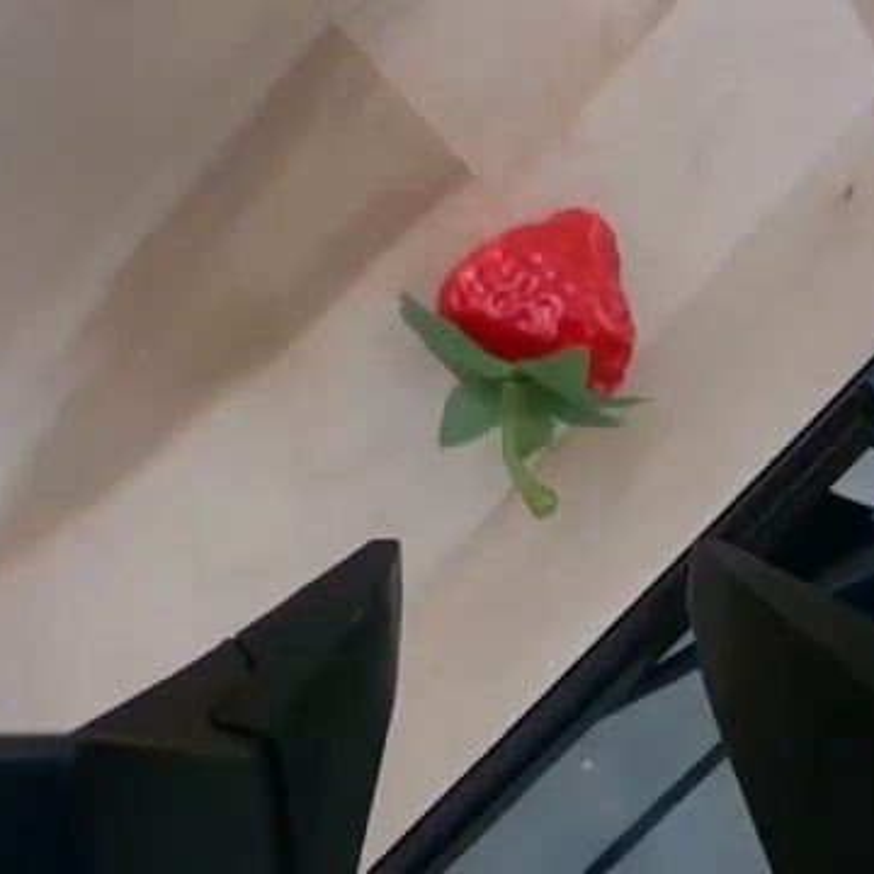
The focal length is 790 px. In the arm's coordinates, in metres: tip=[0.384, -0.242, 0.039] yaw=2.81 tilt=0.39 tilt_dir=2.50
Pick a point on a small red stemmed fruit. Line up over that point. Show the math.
Small red stemmed fruit: at (528, 331)
Where the gripper would land: (449, 438)
Error right in the picture ≈ 0.005 m
Error up in the picture ≈ 0.027 m
Picture right, in the arm's axes = (cos(yaw), sin(yaw)) = (cos(2.81), sin(2.81)) = (-0.946, 0.326)
Picture up, in the arm's axes = (-sin(yaw), cos(yaw)) = (-0.326, -0.946)
Move = error right * picture right + error up * picture up = 0.005 * (-0.946, 0.326) + 0.027 * (-0.326, -0.946) = (-0.014, -0.024) m
New position = tip + move = (0.384, -0.242) + (-0.014, -0.024) = (0.370, -0.266) m
Distance to move = sqrt((-0.014)^2 + (-0.024)^2) = 0.028 m
Lined up to begin with (within 0.02 m)? 0.028 >= 0.02, so no
